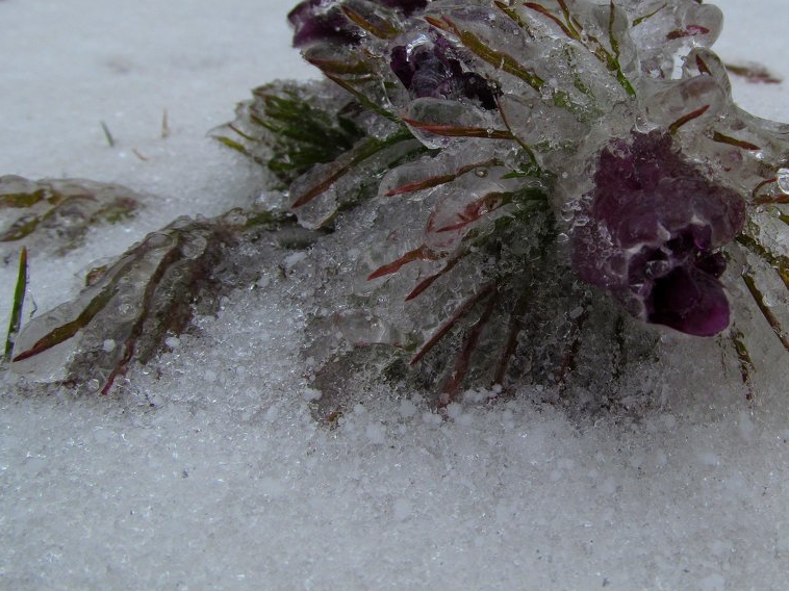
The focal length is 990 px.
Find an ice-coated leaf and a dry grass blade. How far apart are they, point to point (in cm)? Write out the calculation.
Ice-coated leaf: at (128, 306), depth ≈ 21.5 cm
Dry grass blade: at (18, 303), depth ≈ 21.8 cm
Gap across the image ≈ 2.5 cm
Depth gap = 21.8 - 21.5 = 0.3 cm
Total distance = √(gap across the image² + depth gap²) = √(2.5² + 0.3²) = 2.5 cm
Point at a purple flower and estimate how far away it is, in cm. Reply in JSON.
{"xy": [657, 234], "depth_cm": 17.2}
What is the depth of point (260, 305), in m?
0.224
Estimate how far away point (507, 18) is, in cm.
19.3
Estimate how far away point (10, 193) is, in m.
0.269
